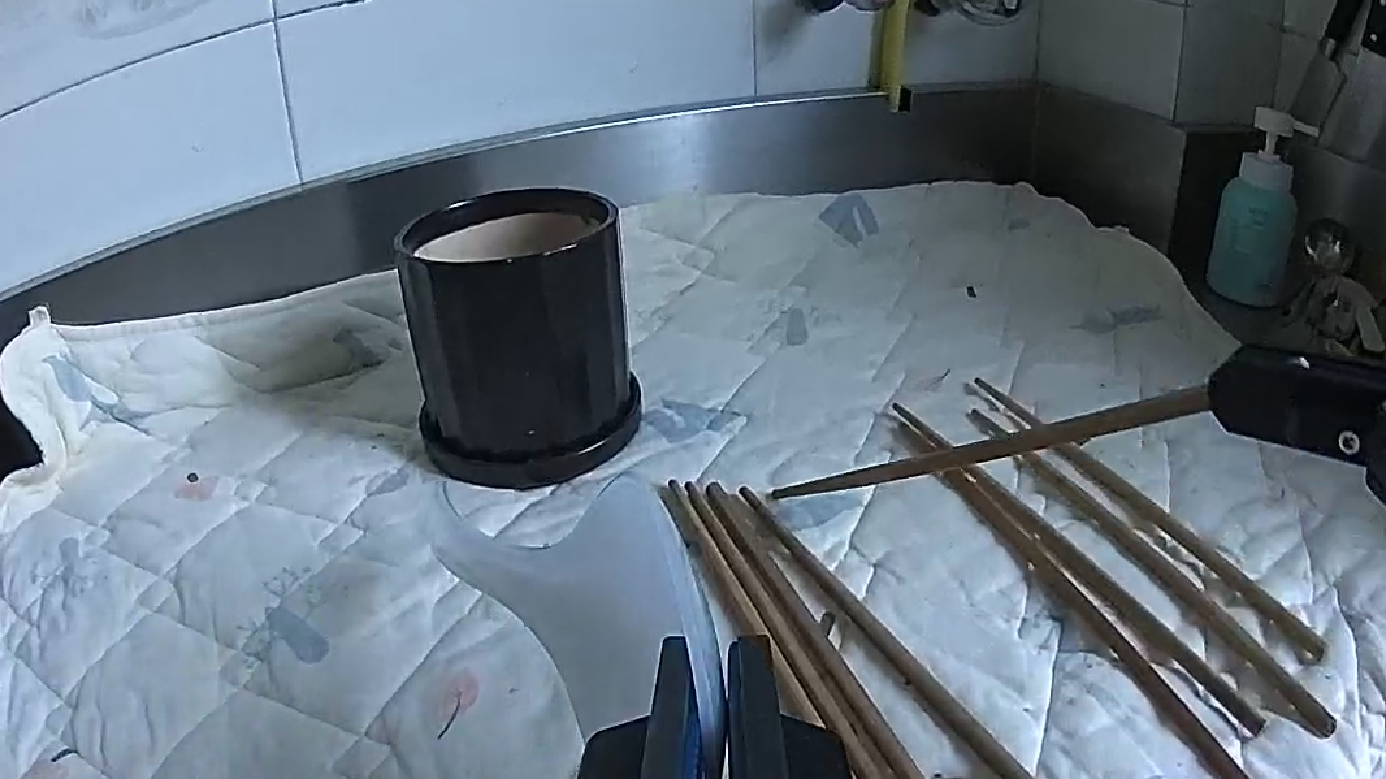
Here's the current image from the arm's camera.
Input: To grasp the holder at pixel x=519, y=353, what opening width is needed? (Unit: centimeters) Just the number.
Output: 10.0
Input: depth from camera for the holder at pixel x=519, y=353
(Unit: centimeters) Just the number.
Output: 33.8
